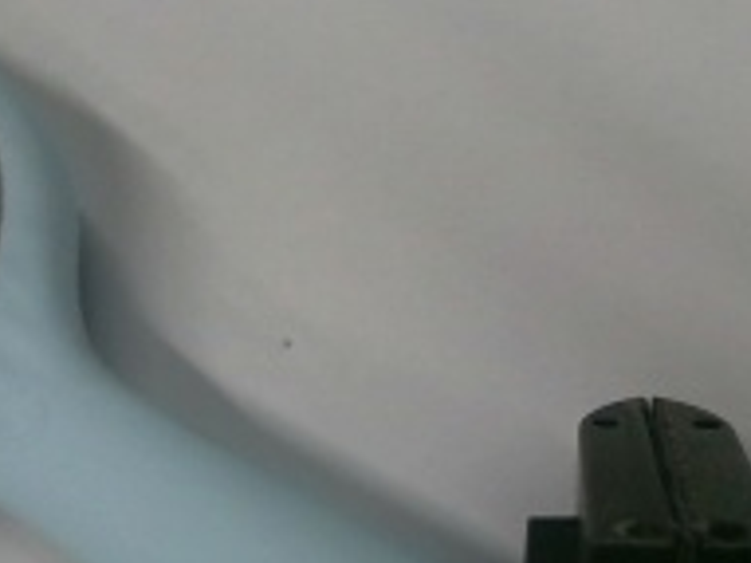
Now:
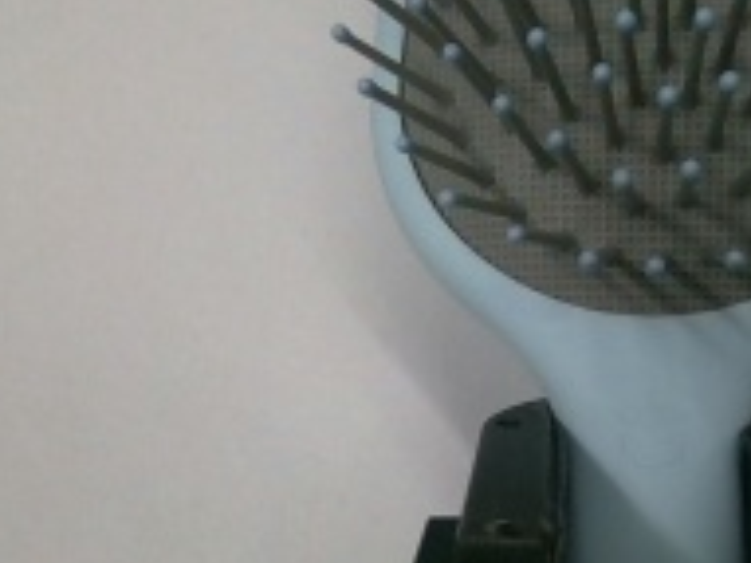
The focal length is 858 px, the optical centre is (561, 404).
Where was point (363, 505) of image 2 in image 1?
out of view
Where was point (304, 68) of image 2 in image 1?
out of view
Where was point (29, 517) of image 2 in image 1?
out of view
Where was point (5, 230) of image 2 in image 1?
out of view
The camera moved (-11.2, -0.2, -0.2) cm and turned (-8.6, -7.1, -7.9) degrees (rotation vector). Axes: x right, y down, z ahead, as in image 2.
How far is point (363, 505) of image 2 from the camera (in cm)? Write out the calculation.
Same point in image 1: out of view, so can't triangulate
Depth by eye ≈ 12.8 cm
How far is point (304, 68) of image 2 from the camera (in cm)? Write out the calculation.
Same point in image 1: out of view, so can't triangulate
Depth by eye ≈ 14.1 cm
